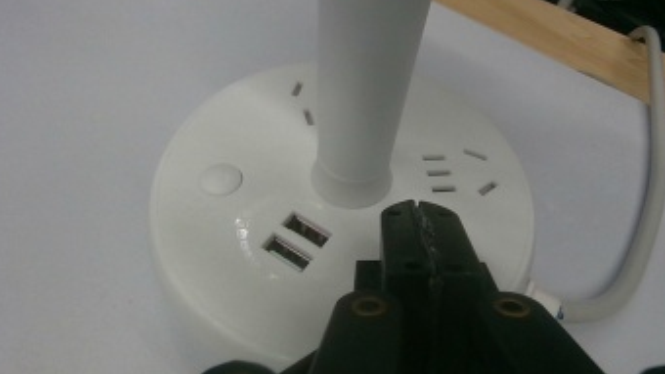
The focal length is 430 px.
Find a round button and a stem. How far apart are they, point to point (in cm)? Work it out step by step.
Round button: at (221, 179), depth ≈ 12.4 cm
Stem: at (366, 79), depth ≈ 8.8 cm
Offset across the image ≈ 4.6 cm
Depth offset = 12.4 − 8.8 = 3.6 cm
Total distance = √(offset across the image² + depth offset²) = √(4.6² + 3.6²) = 5.8 cm
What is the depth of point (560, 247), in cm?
16.3
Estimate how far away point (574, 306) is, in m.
0.129
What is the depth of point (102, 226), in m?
0.143
